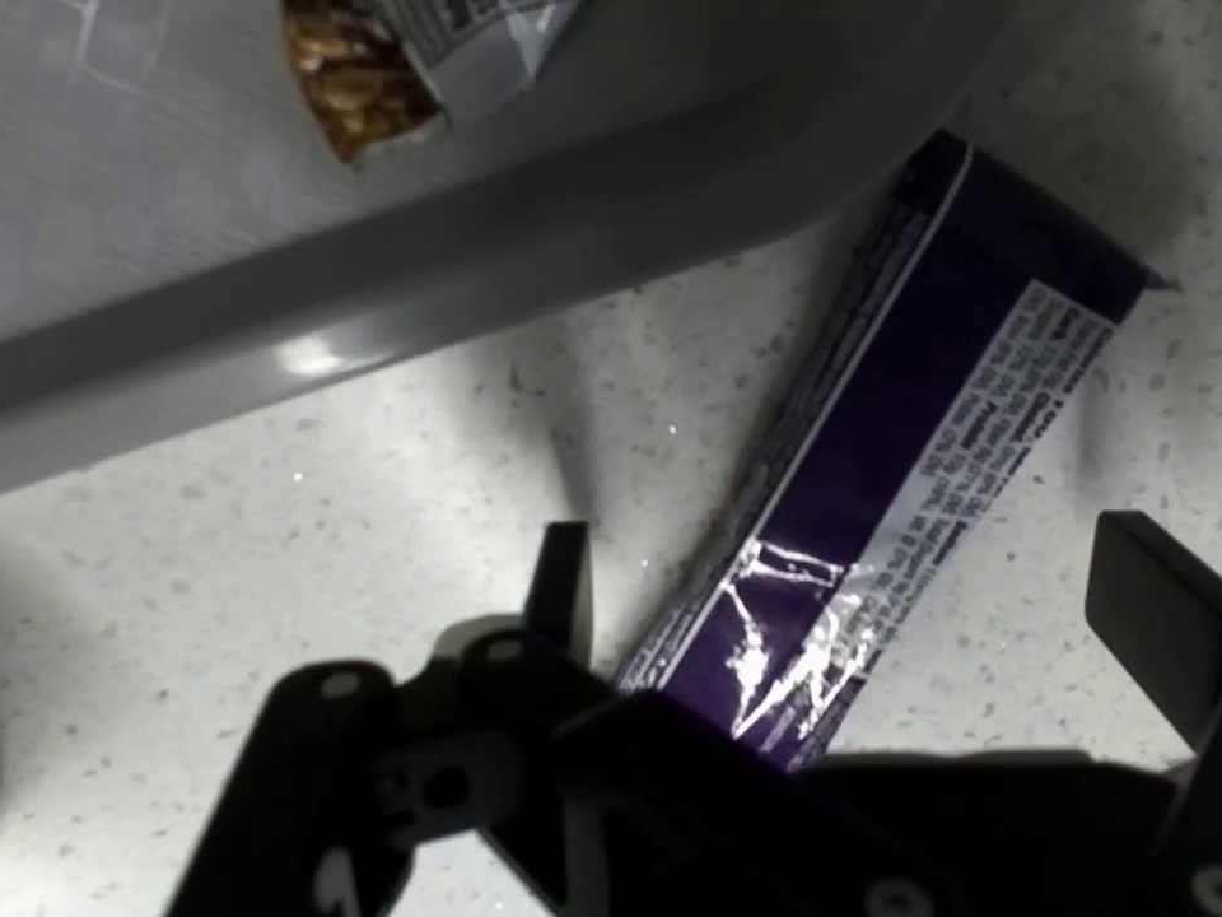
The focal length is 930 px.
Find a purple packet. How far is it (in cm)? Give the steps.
Pixel: (994, 288)
Edges: (780, 406), (969, 529)
Size in the image = sqrt((969 - 780)**2 + (529 - 406)**2) = 225 px
Actual size ~ 3.6 cm
Depth = focal length * actual size / size in the image = 930 * 3.6 / 225 = 14.9 cm
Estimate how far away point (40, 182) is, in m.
0.138
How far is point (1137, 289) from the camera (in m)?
0.142
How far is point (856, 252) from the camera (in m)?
0.154
